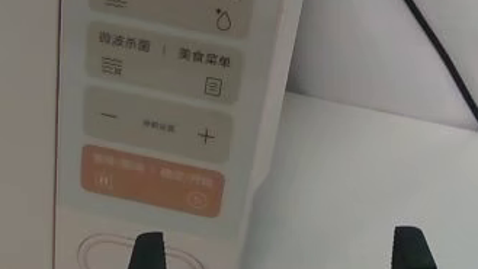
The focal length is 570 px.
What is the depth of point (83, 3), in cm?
21.0
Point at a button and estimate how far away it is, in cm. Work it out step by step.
Position in the image: (125, 118)
Opposite edges: (84, 109), (229, 140)
Span in the image = √((229 - 84)² + (140 - 109)²) = 148 px
True span ≈ 5.9 cm
Depth = focal length · true span / span in the image = 570 · 5.9 / 148 = 22.7 cm
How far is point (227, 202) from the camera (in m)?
0.237
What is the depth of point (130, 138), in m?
0.231
